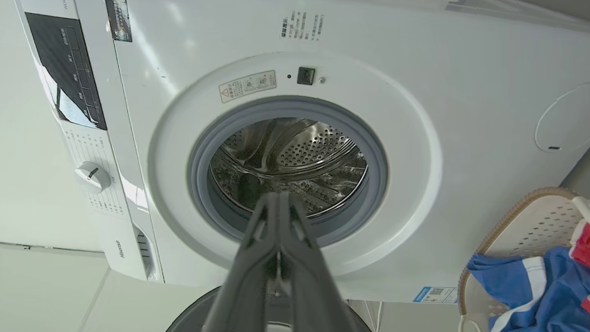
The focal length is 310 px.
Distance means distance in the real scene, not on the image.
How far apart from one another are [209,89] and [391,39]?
24.1cm

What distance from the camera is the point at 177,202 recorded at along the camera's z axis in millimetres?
547

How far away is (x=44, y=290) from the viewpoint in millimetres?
1156

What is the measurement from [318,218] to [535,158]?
0.39m

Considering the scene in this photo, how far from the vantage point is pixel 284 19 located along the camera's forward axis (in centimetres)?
36.5

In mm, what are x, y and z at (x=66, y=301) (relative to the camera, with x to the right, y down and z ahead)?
(-912, 541, 1127)

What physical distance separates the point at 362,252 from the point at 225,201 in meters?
0.30

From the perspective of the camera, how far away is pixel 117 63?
38.7 centimetres

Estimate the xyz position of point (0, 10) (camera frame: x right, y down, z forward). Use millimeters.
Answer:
(-832, -441, 812)

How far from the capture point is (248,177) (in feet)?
3.00

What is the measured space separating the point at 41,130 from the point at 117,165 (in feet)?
2.73

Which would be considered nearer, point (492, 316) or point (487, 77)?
point (487, 77)

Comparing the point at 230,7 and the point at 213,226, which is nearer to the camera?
the point at 230,7

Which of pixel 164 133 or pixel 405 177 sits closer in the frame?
pixel 164 133

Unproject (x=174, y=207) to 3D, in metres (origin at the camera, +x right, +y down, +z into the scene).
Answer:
(-0.223, 0.075, 0.552)

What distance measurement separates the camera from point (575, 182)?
0.53 m

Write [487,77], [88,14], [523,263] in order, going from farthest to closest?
1. [523,263]
2. [487,77]
3. [88,14]

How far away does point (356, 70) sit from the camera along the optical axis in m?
0.42

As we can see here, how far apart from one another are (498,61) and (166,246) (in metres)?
0.62

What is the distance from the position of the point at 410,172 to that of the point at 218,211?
1.146 ft

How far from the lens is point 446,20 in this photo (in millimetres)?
375

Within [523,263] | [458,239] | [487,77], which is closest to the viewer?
[487,77]

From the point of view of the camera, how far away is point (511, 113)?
1.476 ft
